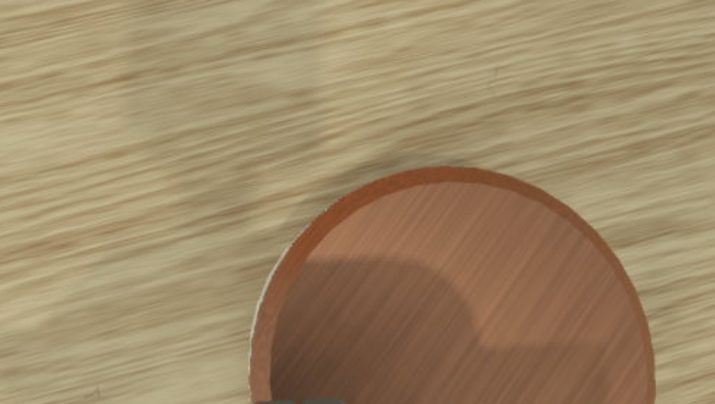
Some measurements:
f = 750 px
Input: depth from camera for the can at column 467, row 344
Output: It's 153mm away.
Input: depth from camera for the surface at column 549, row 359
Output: It's 155mm away.
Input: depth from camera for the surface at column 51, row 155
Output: It's 179mm away.
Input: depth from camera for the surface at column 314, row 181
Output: It's 188mm away.
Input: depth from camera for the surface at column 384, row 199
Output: It's 154mm away.
